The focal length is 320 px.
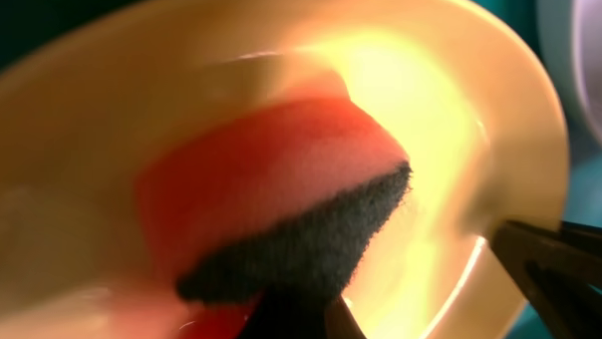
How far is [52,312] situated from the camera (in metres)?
0.077

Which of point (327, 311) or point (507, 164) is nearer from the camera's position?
point (327, 311)

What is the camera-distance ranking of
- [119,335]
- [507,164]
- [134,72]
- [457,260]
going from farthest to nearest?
1. [457,260]
2. [507,164]
3. [119,335]
4. [134,72]

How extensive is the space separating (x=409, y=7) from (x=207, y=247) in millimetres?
71

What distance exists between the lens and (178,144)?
7.7cm

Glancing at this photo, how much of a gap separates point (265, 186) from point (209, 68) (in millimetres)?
29

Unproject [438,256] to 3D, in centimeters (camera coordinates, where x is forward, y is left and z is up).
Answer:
(12.6, -5.4, -3.4)

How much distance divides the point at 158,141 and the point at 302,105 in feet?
0.116

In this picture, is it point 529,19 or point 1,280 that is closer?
point 1,280

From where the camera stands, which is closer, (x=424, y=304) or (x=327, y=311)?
(x=327, y=311)

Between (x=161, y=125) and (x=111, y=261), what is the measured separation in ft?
0.121

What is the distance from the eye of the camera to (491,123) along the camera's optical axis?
10.3 cm

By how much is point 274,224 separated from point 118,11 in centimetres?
5.5

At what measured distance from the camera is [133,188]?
0.076 meters

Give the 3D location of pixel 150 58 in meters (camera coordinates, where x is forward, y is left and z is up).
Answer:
(0.061, 0.029, 0.021)

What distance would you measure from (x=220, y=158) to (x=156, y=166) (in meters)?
0.015

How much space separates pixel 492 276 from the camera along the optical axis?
0.441ft

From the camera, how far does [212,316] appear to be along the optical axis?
87mm

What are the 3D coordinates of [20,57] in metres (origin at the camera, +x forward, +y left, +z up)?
(0.059, 0.052, 0.021)

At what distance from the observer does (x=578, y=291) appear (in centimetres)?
11.3

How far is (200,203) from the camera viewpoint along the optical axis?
0.077m

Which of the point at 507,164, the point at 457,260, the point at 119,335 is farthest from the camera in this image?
the point at 457,260

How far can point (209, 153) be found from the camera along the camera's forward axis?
3.04 inches
